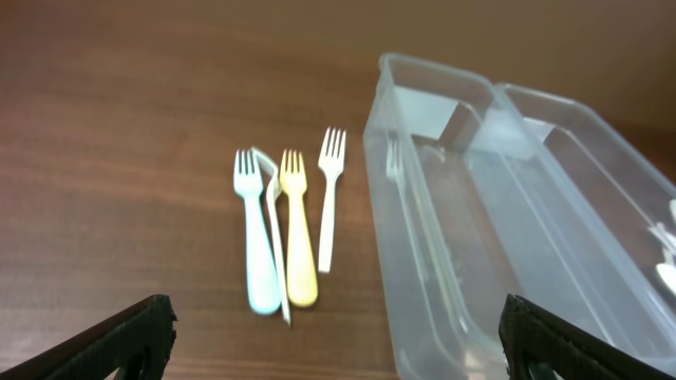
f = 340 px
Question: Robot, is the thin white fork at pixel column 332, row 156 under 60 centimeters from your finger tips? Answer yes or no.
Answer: Yes

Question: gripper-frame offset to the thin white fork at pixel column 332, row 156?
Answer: 0.6 centimeters to the left; 5.6 centimeters down; 27.5 centimeters forward

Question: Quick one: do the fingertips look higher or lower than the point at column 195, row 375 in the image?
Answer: Higher

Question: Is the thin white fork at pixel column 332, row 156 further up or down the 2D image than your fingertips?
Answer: Up

